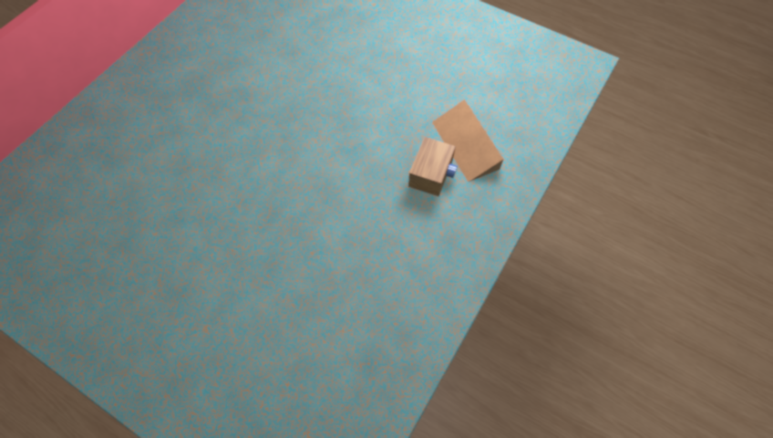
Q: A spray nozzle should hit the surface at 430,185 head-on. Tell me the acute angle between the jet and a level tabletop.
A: 0°
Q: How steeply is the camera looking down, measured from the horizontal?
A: 62°
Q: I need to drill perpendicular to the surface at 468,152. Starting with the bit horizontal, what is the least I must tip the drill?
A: 62°
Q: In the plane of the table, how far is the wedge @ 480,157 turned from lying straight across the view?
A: 66°
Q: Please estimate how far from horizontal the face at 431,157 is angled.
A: 0°
